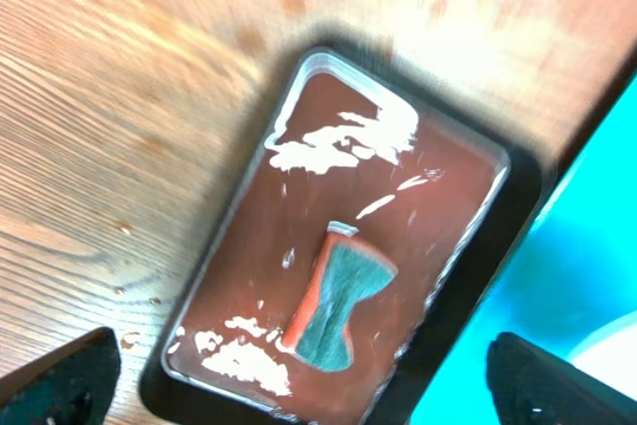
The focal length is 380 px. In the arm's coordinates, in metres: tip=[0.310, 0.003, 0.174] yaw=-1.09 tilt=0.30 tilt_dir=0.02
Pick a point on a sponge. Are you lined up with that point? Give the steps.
Sponge: pixel (354, 270)
Going straight down, the gripper lands at: (268, 214)
Gap right in the image ≈ 0.059 m
Gap up in the image ≈ -0.039 m
Image right, in the arm's axes = (cos(yaw), sin(yaw)) = (cos(-1.09), sin(-1.09)) = (0.462, -0.887)
Image up, in the arm's axes = (-sin(yaw), cos(yaw)) = (0.887, 0.462)
Move = gap right · image right + gap up · image up = 0.059 · (0.462, -0.887) + (-0.039) · (0.887, 0.462) = (-0.007, -0.070) m
Goal = tip + move = (0.310, 0.003) + (-0.007, -0.070) = (0.303, -0.067) m
Distance to move = √((-0.007)² + (-0.070)²) = 0.070 m
Lined up (within 0.02 m)? 0.070 ≥ 0.02, so no
